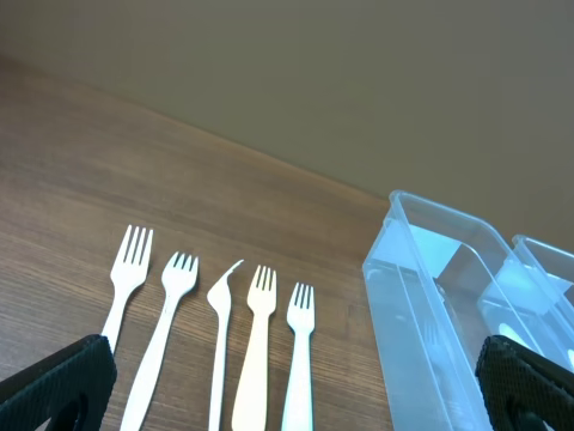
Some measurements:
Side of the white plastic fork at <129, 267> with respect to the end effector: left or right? Left.
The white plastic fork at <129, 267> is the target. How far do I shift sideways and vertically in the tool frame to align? Left 14.2 cm and down 10.8 cm.
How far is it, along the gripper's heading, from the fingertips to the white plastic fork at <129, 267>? Approximately 20.0 cm.
